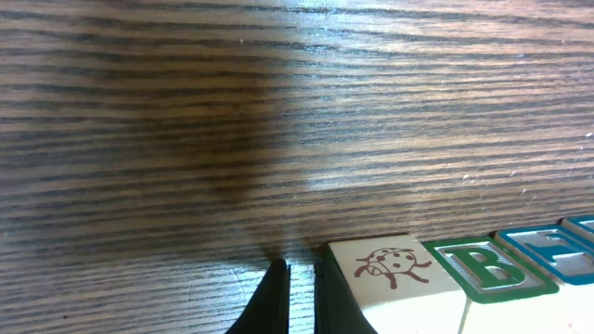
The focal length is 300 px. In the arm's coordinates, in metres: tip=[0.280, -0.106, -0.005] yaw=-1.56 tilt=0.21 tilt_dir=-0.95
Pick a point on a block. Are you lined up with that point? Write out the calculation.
Block: pixel (409, 296)
Going straight down, the gripper lands at: (292, 261)
Error right in the picture ≈ 0.027 m
Error up in the picture ≈ 0.006 m (measured parallel to the ground, though from here the point appears below the landing spot)
Picture right, in the arm's axes = (cos(yaw), sin(yaw)) = (cos(-1.56), sin(-1.56)) = (0.011, -1.000)
Picture up, in the arm's axes = (-sin(yaw), cos(yaw)) = (1.000, 0.011)
Move = error right × picture right + error up × picture up = 0.027 × (0.011, -1.000) + 0.006 × (1.000, 0.011) = (0.006, -0.027) m
New position = tip + move = (0.280, -0.106) + (0.006, -0.027) = (0.286, -0.133) m
Distance to move = √(0.006² + (-0.027)²) = 0.028 m
Lined up (within 0.02 m)? 0.028 ≥ 0.02, so no
